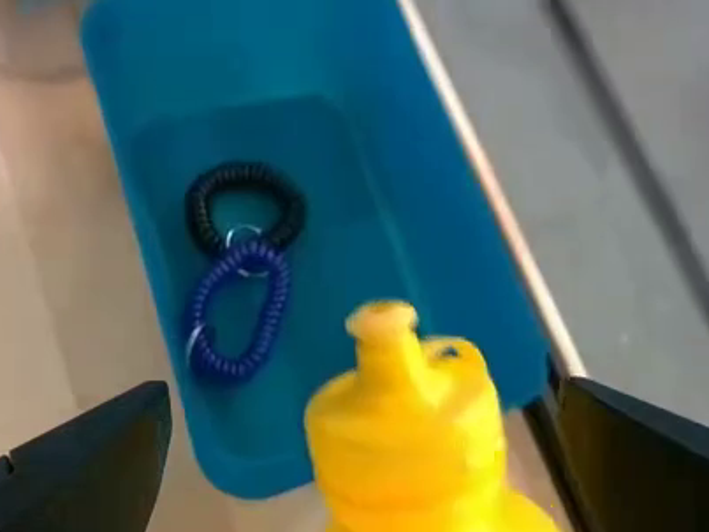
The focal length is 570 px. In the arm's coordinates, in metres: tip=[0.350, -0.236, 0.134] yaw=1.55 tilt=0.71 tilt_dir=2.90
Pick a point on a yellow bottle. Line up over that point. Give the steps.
Yellow bottle: pixel (410, 487)
Going straight down, the gripper lands at: (357, 422)
Error right in the picture ~ 0.012 m
Error up in the picture ~ -0.013 m
Picture right, in the arm's axes = (cos(yaw), sin(yaw)) = (cos(1.55), sin(1.55)) = (0.021, 1.000)
Picture up, in the arm's axes = (-sin(yaw), cos(yaw)) = (-1.000, 0.021)
Move = error right * picture right + error up * picture up = 0.012 * (0.021, 1.000) + (-0.013) * (-1.000, 0.021) = (0.013, 0.012) m
Goal = tip + move = (0.350, -0.236) + (0.013, 0.012) = (0.363, -0.224) m
Distance to move = sqrt(0.013**2 + 0.012**2) = 0.018 m
Lined up before moving (within 0.02 m)? 0.018 < 0.02, so yes
